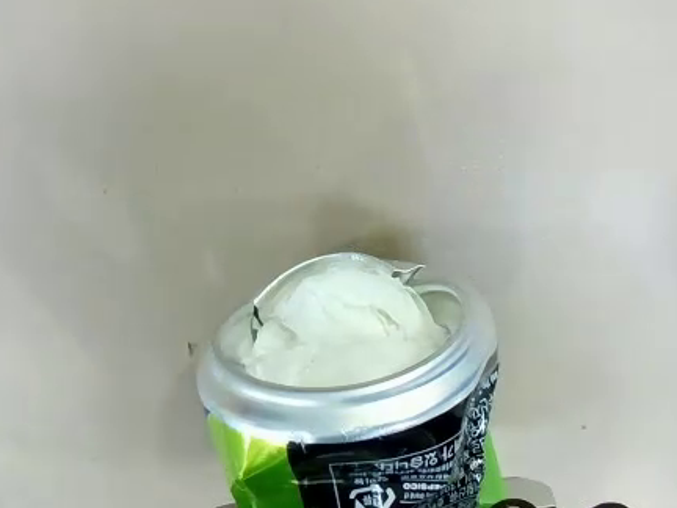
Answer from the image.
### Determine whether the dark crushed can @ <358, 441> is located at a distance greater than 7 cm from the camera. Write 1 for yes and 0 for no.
1

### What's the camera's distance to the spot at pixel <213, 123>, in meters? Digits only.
0.127

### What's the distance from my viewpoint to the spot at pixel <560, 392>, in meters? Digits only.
0.155

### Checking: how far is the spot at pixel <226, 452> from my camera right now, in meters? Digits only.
0.099

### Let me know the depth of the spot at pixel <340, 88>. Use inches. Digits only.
4.9

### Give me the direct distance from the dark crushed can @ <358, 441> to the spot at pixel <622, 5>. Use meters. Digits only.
0.117

